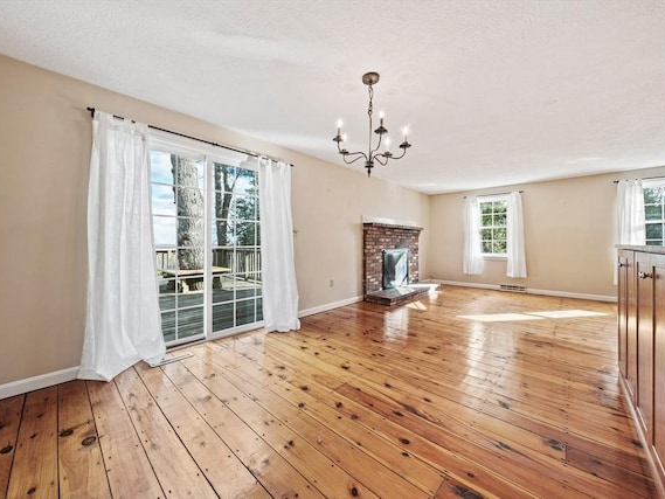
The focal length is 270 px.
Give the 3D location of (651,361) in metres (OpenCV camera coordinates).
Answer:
(1.50, 0.53, 1.31)

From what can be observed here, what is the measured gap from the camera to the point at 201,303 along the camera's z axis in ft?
9.83

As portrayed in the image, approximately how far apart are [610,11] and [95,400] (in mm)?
4023

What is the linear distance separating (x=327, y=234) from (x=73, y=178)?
3016mm

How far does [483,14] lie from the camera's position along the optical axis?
155 centimetres

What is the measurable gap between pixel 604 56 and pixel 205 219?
3.62m

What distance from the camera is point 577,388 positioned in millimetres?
2078

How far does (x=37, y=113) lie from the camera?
1970mm

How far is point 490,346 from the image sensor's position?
2.90 meters

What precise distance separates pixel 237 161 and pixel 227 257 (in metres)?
1.17

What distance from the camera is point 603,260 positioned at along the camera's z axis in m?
5.10

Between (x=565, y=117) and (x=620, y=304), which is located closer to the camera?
(x=620, y=304)

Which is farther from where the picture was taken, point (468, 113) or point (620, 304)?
point (468, 113)

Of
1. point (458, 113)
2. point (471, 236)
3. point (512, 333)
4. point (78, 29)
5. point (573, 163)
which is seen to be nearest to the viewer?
point (78, 29)

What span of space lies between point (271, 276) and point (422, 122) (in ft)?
8.12

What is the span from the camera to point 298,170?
3895 mm

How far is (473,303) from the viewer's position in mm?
4907

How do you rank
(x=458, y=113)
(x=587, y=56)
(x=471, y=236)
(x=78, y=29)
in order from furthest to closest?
1. (x=471, y=236)
2. (x=458, y=113)
3. (x=587, y=56)
4. (x=78, y=29)

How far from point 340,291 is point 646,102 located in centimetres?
400

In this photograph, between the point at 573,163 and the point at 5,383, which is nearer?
the point at 5,383

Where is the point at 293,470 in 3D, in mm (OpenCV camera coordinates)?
(-190, 1069, 1298)

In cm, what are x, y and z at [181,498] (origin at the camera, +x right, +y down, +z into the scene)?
(-65, 107, 114)

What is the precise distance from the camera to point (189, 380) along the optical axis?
2124 millimetres
